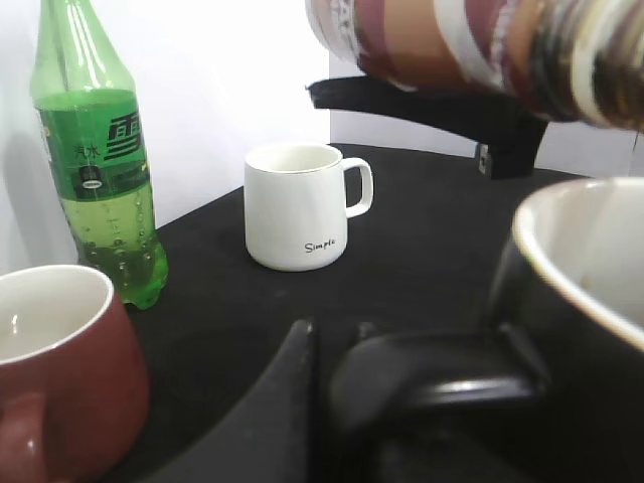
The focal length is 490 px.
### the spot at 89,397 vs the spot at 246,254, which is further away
Between the spot at 246,254 and the spot at 89,397, the one that lies farther from the camera is the spot at 246,254.

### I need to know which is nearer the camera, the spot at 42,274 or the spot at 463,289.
Of the two, the spot at 42,274 and the spot at 463,289, the one nearest the camera is the spot at 42,274.

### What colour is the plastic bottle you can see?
Green

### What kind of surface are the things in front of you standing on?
They are standing on a plain black surface with a pale wall behind it.

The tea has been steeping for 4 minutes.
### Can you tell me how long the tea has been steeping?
4 minutes

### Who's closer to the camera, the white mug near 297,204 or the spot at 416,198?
In this photo, of the white mug near 297,204 and the spot at 416,198, the one closer to the camera is the white mug near 297,204.

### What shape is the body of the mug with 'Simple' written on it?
Roughly cylindrical

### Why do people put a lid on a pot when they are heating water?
A lid keeps the heat in, so the water boils sooner.

